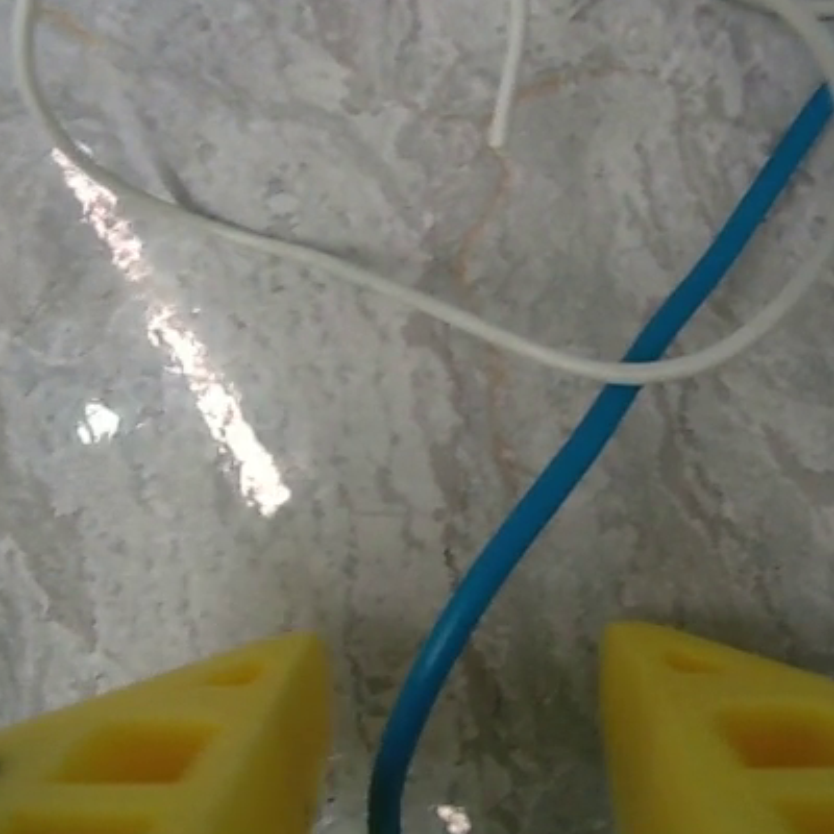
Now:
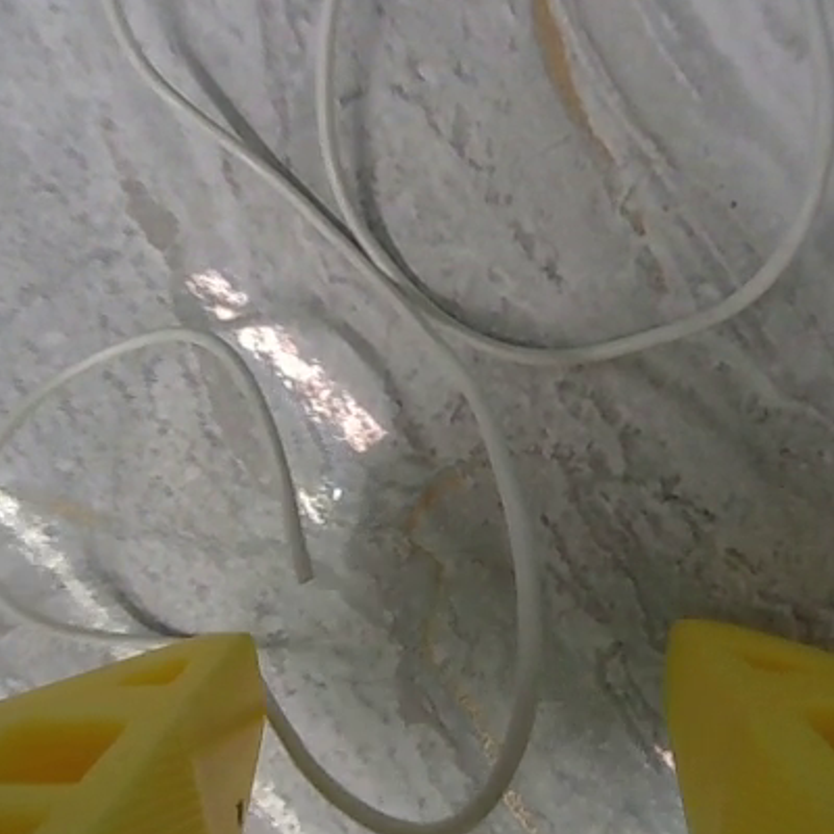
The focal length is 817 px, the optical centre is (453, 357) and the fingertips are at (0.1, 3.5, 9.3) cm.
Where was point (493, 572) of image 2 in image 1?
[563, 192]
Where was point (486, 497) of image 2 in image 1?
[583, 108]
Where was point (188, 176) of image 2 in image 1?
out of view
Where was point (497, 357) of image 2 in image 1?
out of view
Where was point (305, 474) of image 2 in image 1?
[385, 39]
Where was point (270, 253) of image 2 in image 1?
out of view
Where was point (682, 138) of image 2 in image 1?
out of view
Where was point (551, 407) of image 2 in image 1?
[683, 30]
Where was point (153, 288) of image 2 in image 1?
out of view
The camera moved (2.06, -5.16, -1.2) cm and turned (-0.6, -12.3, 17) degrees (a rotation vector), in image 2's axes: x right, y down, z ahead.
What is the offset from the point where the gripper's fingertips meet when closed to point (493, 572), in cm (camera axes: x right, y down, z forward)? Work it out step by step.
In image 1: (563, 192)
Lens distortion: small
Without the rotation = (563, 192) rotated by (0.6, 12.3, -17) degrees = (689, 122)
Parallax in y = 122 − 572 = -450 px
Pixels from centre = 122 − 357 = -235 px
Depth = (focal length × move down − pixels from centre × move ahead) ÷ parallax = (817 × (-5.16) − (-235) × (-1.2)) ÷ (-450) = (-4215.72 − 282) ÷ (-450) = -4497.72 ÷ (-450) = 10.0 cm
Right of the camera = (x − centre x) × depth ÷ focal length = (493 − 453) × 10.0 ÷ 817 = 0.5 cm
Down from the camera = (y − centre y) × depth ÷ focal length = (572 − 357) × 10.0 ÷ 817 = 2.6 cm
From the fingertips = (right, down, depth) − fingertips = (0.5, 2.6, 10.0) − (0.1, 3.5, 9.3) = (0.4, -0.9, 0.7) cm
Is that point where the fingertips would close? maybe
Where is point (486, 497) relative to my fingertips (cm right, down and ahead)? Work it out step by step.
In image 1: (583, 108)
Lens distortion: small
Without the rotation = (583, 108) rotated by (0.6, 12.3, -17) degrees = (684, 31)
Parallax in y = 31 − 497 = -466 px
Pixels from centre = 31 − 357 = -326 px
Depth = (focal length × move down − pixels from centre × move ahead) ÷ parallax = (817 × (-5.16) − (-326) × (-1.2)) ÷ (-466) = (-4215.72 − 391.2) ÷ (-466) = -4606.92 ÷ (-466) = 9.9 cm
Right of the camera = (x − centre x) × depth ÷ focal length = (486 − 453) × 9.9 ÷ 817 = 0.4 cm
Down from the camera = (y − centre y) × depth ÷ focal length = (497 − 357) × 9.9 ÷ 817 = 1.7 cm
From the fingertips = (right, down, depth) − fingertips = (0.4, 1.7, 9.9) − (0.1, 3.5, 9.3) = (0.3, -1.8, 0.6) cm
Is that point where the fingertips would close? maybe
